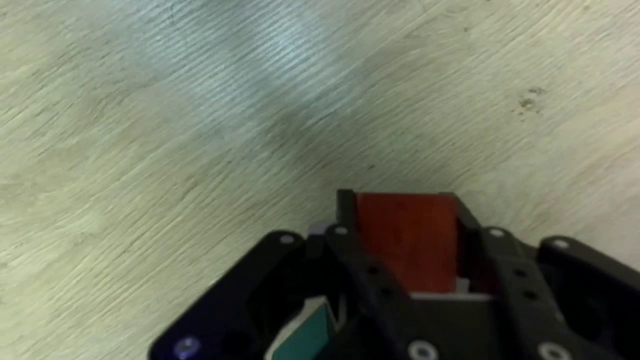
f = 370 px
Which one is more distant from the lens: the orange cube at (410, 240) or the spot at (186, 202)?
the spot at (186, 202)
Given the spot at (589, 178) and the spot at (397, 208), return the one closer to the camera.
the spot at (397, 208)
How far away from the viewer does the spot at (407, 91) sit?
23.5cm
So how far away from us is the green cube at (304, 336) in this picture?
24.2cm
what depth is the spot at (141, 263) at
23.8cm
